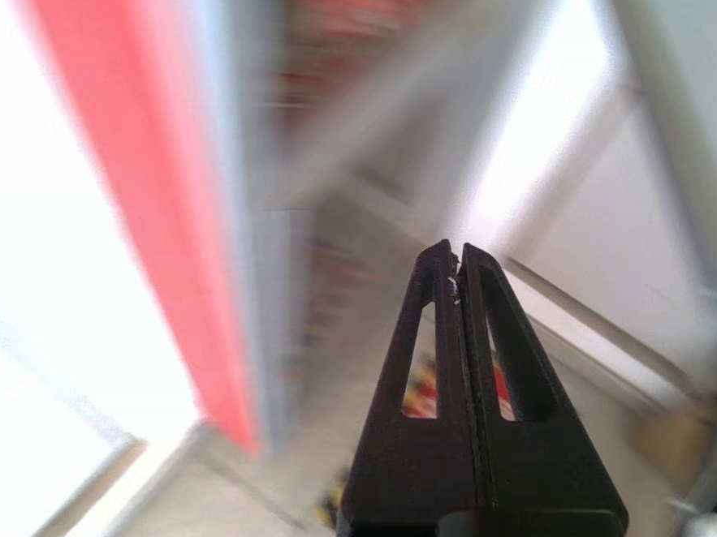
Depth to the surface at (176, 286), please. (Unit: cm) Tell me briefly.
Close to 53.5 centimeters.
Is the distance from the camera to the surface at (399, 75) smaller than the distance from the camera to the surface at (696, 328)?
yes
I'd like the distance from the camera to the surface at (248, 191). (Unit: cm) Tell me briefly.
Roughly 37.3 centimeters from the viewpoint.
Report the point-to-point distance between the surface at (248, 191) and the surface at (696, 328). (Unit: cm) Tell me briefly.
approx 102.3 centimeters
Looking at this photo, what's the depth of the surface at (483, 39)? (Unit: cm) Answer in a sentence.
The surface at (483, 39) sits about 62.6 centimeters away.
Tell me if the surface at (619, 193) is nearer to the camera than 130 centimeters.
yes
